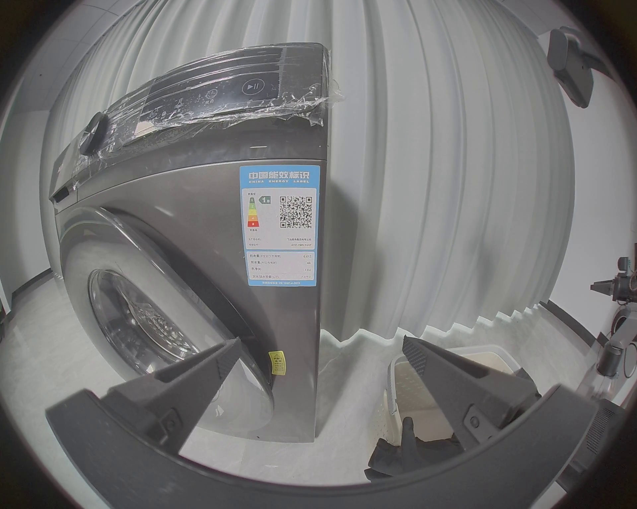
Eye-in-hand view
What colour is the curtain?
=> The curtain is a pale greyish white.
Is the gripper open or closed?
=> It is open.
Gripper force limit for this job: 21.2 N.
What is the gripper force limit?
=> 21.2 N
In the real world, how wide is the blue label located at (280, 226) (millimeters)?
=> 66 millimetres
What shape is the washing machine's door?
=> The washing machine's door is round.
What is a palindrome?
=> A palindrome is a word or phrase that reads the same forwards and backwards.
